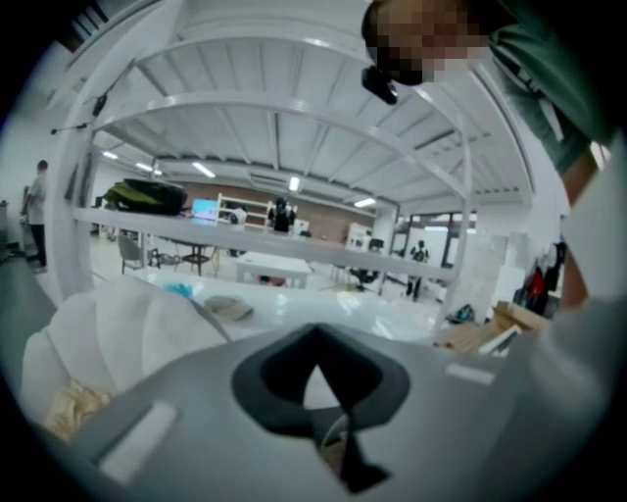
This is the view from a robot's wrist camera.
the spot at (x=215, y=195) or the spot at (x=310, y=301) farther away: the spot at (x=215, y=195)
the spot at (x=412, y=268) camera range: 0.485 m
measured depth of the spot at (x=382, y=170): 0.631 m
